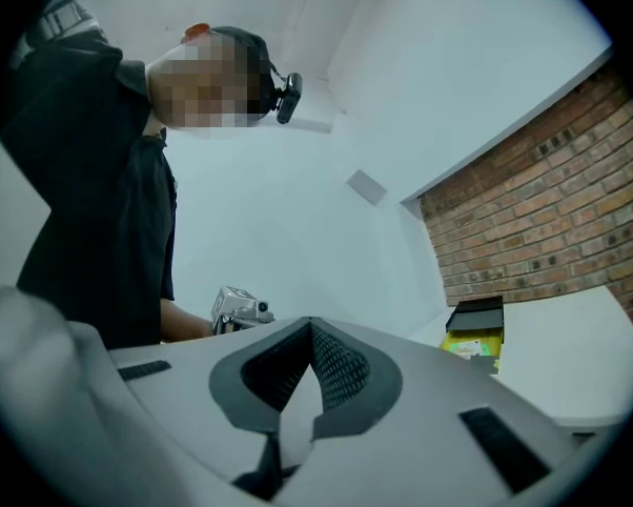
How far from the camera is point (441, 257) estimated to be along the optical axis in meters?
0.795

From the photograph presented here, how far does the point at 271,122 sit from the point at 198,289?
113.9cm

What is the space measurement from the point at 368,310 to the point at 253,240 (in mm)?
659

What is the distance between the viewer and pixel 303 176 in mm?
863

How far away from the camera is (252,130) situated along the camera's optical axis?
0.825m

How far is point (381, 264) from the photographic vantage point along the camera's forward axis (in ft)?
2.874

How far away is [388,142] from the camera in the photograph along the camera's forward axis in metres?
0.807

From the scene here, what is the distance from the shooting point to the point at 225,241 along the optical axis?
644mm

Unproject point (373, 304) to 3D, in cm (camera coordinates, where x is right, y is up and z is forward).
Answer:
(30.0, -27.0, 79.7)

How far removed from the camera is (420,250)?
0.814 m

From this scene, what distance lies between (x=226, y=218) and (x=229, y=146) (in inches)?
19.01

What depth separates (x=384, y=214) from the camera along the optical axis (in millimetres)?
920

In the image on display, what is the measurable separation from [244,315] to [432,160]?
95.3 centimetres

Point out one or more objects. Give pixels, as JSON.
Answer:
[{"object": "open box", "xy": [482, 361]}]

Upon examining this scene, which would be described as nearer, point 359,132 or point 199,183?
point 199,183

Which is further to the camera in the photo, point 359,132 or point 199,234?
point 359,132

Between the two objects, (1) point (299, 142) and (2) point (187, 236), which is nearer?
(2) point (187, 236)

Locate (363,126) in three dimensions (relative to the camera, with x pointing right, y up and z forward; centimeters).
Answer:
(35.6, 93.9, 95.6)
